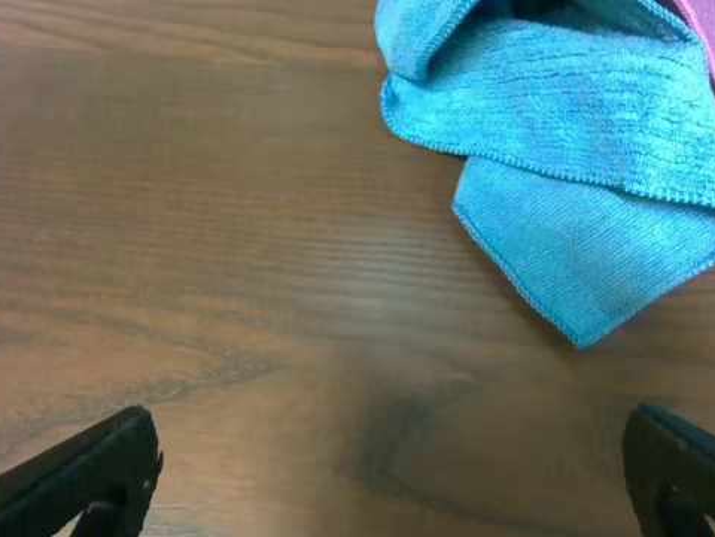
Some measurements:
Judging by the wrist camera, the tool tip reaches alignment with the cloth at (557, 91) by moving up.
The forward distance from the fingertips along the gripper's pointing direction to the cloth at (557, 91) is 15 centimetres.
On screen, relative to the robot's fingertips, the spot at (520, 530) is lower.
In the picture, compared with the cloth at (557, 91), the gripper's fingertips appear lower.
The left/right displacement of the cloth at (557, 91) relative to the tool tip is 7 centimetres to the right.
